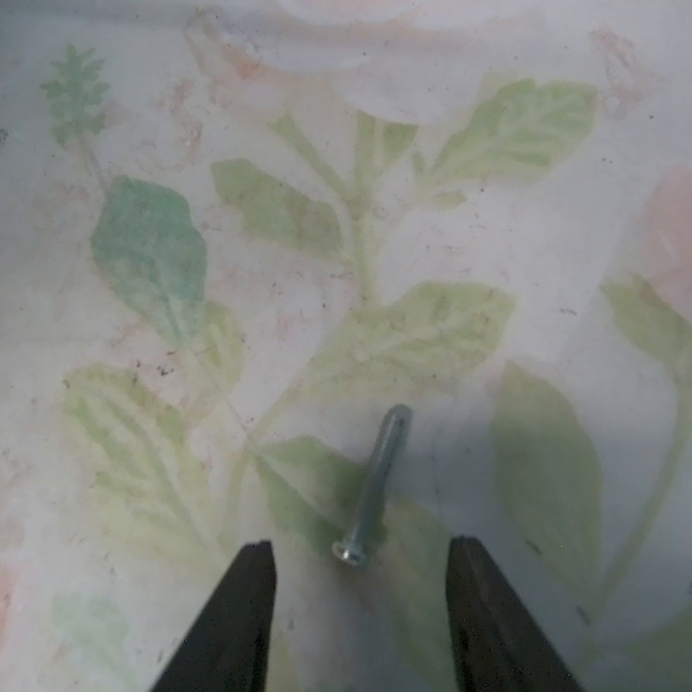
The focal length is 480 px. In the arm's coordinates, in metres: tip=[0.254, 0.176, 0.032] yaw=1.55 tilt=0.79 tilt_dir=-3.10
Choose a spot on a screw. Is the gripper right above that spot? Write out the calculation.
Screw: at (348, 547)
Where the gripper would land: (356, 542)
Offset right in the image ≈ -0.002 m
Offset up in the image ≈ -0.001 m
Image right, in the arm's axes = (cos(yaw), sin(yaw)) = (cos(1.55), sin(1.55)) = (0.021, 1.000)
Image up, in the arm's axes = (-sin(yaw), cos(yaw)) = (-1.000, 0.021)
Move = offset right * image right + offset up * image up = -0.002 * (0.021, 1.000) + (-0.001) * (-1.000, 0.021) = (0.001, -0.002) m
Target = tip + move = (0.254, 0.176) + (0.001, -0.002) = (0.255, 0.174) m
Length of the move = sqrt(0.001^2 + (-0.002)^2) = 0.002 m
Lined up (within 0.02 m)? 0.002 < 0.02, so yes
